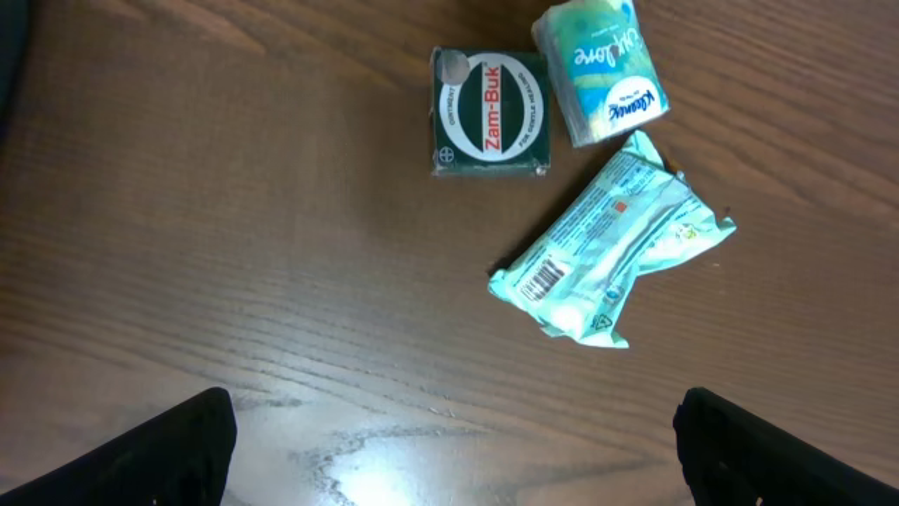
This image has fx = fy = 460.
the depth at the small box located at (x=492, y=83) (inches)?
9.4

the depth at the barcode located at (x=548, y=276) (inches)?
9.6

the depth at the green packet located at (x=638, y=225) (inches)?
9.5

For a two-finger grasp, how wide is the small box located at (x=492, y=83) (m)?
0.062

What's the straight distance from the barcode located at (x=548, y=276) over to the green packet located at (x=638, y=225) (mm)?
54

